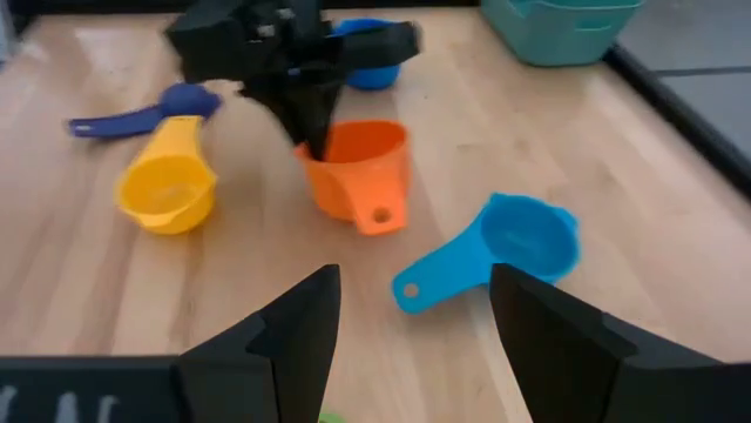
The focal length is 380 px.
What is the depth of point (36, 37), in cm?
44.9
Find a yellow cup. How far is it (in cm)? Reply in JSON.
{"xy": [168, 181], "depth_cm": 30.4}
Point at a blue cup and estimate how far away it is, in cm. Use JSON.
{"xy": [520, 234], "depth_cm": 29.6}
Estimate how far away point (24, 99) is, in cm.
37.8
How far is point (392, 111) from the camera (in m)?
0.40
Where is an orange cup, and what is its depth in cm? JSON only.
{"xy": [358, 180], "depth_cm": 25.5}
